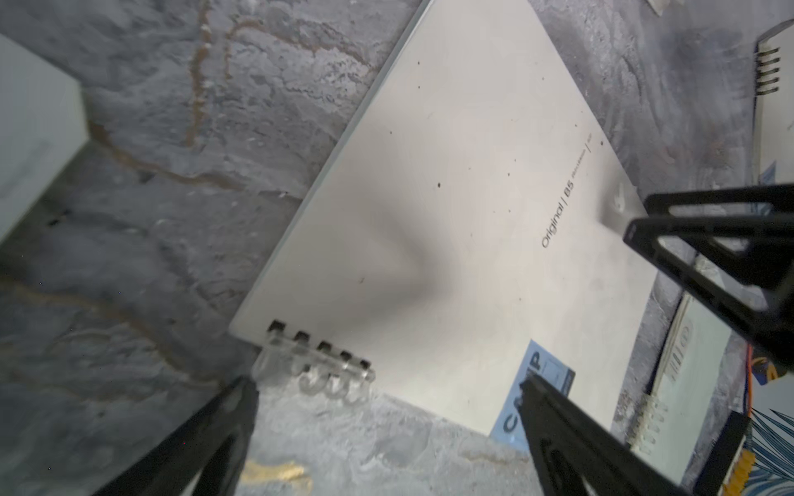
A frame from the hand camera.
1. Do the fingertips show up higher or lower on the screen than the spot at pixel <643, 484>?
higher
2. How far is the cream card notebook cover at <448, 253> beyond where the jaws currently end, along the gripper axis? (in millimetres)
55
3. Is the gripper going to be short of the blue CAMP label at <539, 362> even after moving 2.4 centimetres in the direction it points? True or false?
true
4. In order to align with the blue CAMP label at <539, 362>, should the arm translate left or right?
right
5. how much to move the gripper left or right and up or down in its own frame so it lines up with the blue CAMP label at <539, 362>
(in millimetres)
94 to the right, 59 down
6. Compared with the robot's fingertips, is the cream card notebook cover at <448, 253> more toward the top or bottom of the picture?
top
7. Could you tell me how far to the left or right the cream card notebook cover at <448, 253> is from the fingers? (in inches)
1.1 to the right
